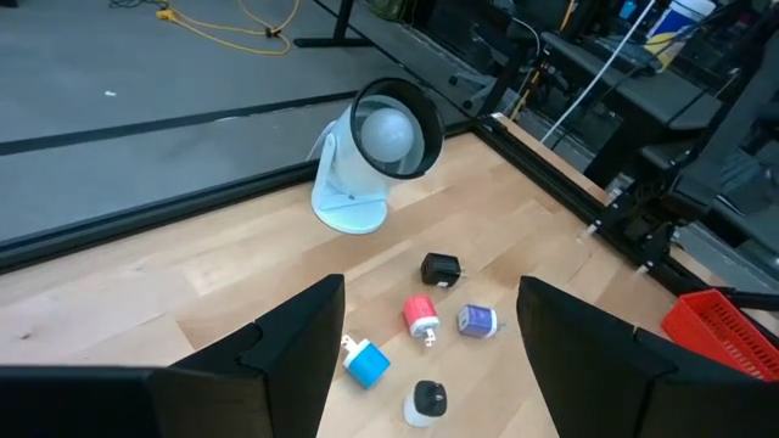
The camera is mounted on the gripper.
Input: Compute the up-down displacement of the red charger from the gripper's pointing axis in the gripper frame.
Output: 0.183 m down.
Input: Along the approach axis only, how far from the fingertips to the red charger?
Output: 0.270 m.
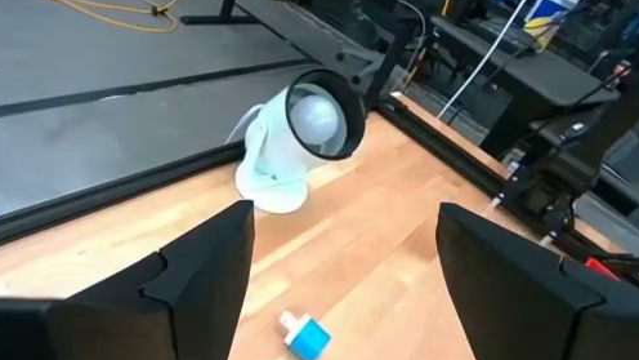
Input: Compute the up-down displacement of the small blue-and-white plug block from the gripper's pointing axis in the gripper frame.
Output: 0.251 m down.
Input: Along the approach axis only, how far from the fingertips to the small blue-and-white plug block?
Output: 0.214 m.
